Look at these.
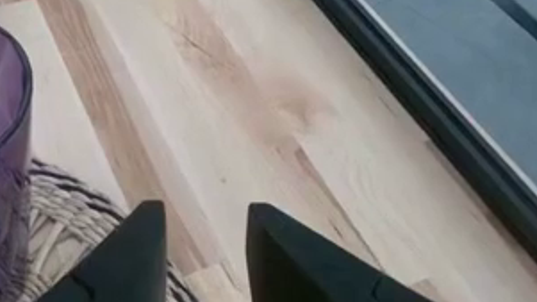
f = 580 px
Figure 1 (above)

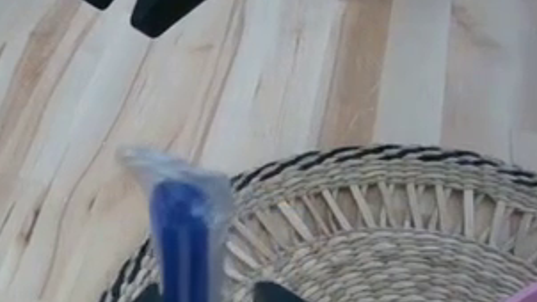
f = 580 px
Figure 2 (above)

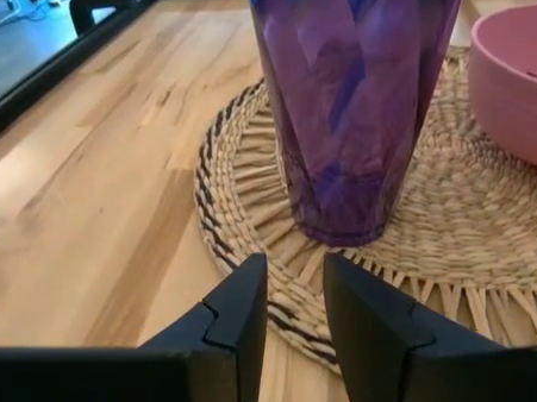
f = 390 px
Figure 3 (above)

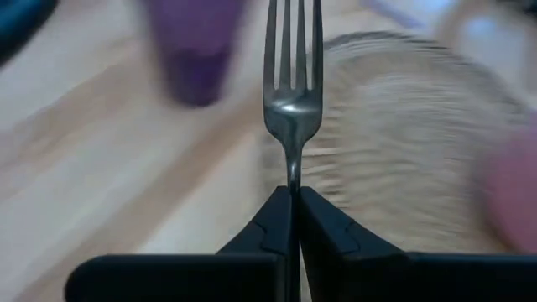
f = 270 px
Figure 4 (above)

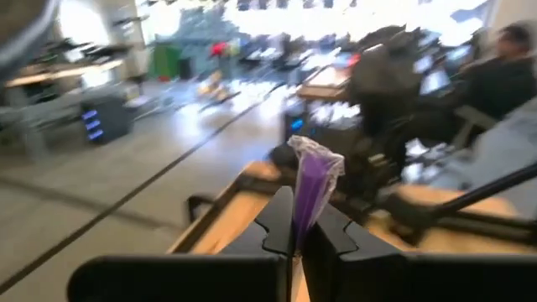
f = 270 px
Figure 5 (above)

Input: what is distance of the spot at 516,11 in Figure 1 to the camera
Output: approximately 2.061 meters
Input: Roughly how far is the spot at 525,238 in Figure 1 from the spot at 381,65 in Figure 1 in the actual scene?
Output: approximately 0.156 meters
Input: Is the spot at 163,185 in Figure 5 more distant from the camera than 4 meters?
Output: no
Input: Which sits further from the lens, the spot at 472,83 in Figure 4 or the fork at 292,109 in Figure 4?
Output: the spot at 472,83 in Figure 4
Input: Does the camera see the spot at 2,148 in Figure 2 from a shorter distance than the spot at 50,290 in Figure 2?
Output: no
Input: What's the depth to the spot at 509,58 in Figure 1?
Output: approximately 1.915 meters
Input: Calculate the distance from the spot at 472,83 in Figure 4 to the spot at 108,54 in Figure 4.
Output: approximately 0.431 meters
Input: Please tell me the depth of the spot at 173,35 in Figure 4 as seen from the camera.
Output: approximately 0.277 meters
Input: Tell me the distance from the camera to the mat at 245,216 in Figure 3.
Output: approximately 0.260 meters
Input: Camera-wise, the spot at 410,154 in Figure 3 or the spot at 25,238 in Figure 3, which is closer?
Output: the spot at 410,154 in Figure 3
